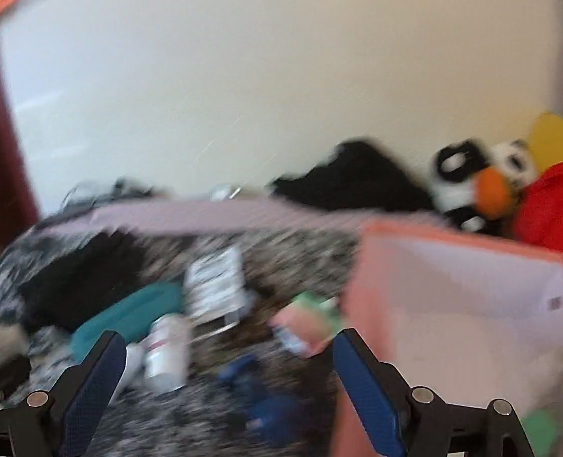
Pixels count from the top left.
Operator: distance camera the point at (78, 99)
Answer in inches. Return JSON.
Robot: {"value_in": 25.6}
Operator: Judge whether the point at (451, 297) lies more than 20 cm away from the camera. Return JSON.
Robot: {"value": true}
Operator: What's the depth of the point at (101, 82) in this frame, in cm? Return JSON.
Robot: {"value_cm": 63.2}
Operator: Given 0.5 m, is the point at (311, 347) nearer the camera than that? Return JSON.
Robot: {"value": true}
